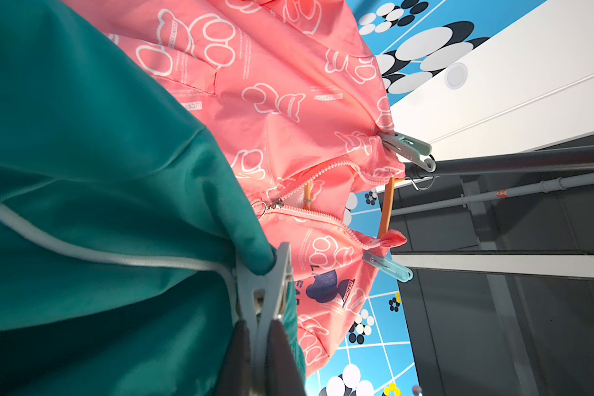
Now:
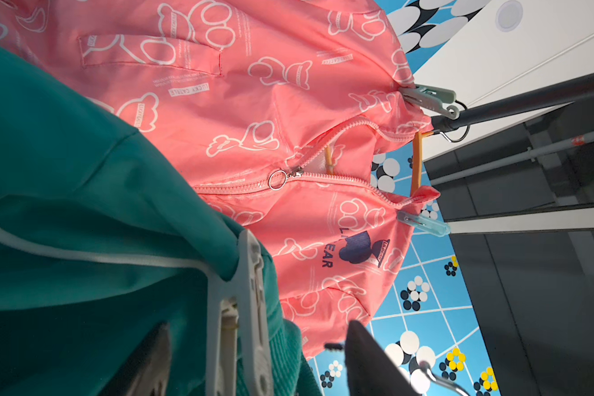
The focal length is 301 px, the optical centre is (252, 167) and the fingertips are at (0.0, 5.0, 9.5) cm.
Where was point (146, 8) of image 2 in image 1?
[146, 10]
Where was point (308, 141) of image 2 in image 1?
[292, 174]
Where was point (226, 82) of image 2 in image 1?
[219, 103]
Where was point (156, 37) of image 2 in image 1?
[153, 44]
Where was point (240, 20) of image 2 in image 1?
[242, 41]
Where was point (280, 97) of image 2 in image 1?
[272, 127]
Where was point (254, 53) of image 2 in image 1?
[251, 77]
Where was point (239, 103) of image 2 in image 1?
[230, 127]
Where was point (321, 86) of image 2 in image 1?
[309, 120]
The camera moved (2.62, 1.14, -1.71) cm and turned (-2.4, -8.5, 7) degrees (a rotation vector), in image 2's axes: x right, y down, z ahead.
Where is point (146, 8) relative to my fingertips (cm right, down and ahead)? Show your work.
Same point in image 1: (146, 10)
Lens distortion: small
Without the rotation = (146, 10) rotated by (2.4, 8.5, -7) degrees = (174, 12)
Disparity in x = 174 - 146 = 28 px
Pixels from centre = 174 - 252 = -78 px
Depth = (focal length × move right - pixels from centre × move ahead) / disparity = (301 × 2.62 - (-78) × (-1.71)) / 28 = (788.62 - 133.38) / 28 = 655.24 / 28 = 23.4 cm
Right of the camera ≈ -8.3 cm
Down from the camera ≈ -11.6 cm
Offset = (right, down, depth) - fingertips = (-8.3, -11.6, 23.4) - (0.0, 5.0, 9.5) = (-8.3, -16.6, 13.9) cm
Between the fingers? no
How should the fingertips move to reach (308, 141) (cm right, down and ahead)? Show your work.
Same point in image 1: (292, 174)
Lens distortion: small
Without the rotation = (292, 174) rotated by (2.4, 8.5, -7) degrees = (338, 154)
Disparity in x = 338 - 308 = 30 px
Pixels from centre = 338 - 252 = 86 px
Depth = (focal length × move right - pixels from centre × move ahead) / disparity = (301 × 2.62 - 86 × (-1.71)) / 30 = (788.62 - (-147.06)) / 30 = 935.68 / 30 = 31.2 cm
Right of the camera ≈ 5.8 cm
Down from the camera ≈ -2.5 cm
Offset = (right, down, depth) - fingertips = (5.8, -2.5, 31.2) - (0.0, 5.0, 9.5) = (5.8, -7.5, 21.7) cm
Between the fingers? no
